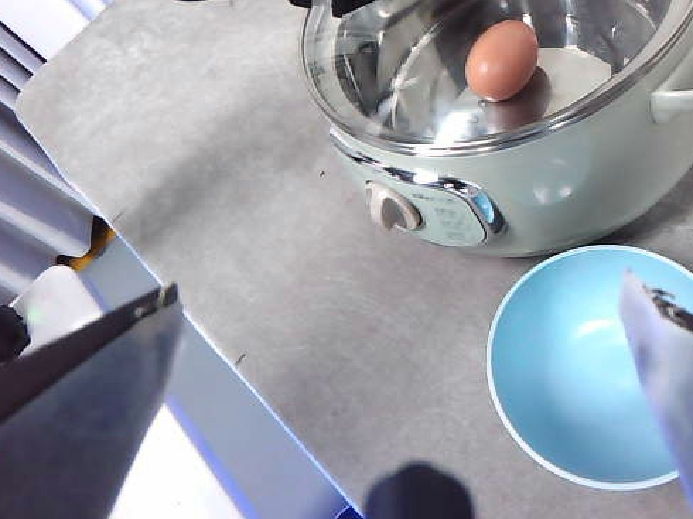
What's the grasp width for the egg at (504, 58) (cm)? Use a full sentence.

The egg at (504, 58) is roughly 4.3 cm across.

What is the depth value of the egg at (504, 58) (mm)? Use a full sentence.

The egg at (504, 58) has a depth from the camera of 403 mm.

